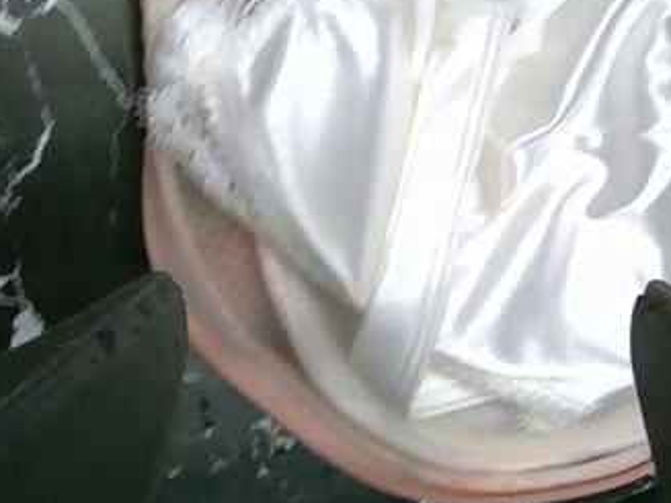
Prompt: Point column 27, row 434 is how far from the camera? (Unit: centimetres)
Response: approximately 9.3 centimetres

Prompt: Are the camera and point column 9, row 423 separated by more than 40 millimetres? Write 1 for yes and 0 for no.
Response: 1

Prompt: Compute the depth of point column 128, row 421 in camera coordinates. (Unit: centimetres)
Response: approximately 12.3 centimetres

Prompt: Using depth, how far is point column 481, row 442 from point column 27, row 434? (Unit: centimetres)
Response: approximately 14.4 centimetres

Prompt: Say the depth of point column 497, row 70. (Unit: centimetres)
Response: approximately 20.9 centimetres

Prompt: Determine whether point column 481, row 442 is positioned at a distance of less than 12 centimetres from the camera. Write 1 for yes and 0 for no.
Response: 0

